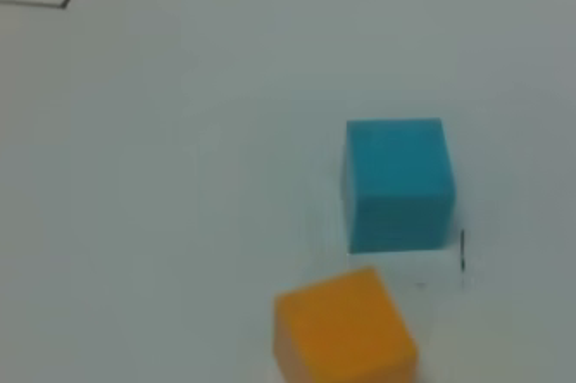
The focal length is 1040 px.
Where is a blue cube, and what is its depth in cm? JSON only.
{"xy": [400, 183], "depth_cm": 41.4}
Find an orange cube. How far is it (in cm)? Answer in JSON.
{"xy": [345, 345], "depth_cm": 36.9}
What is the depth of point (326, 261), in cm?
43.9
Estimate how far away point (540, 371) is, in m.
0.41
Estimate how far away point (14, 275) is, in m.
0.43
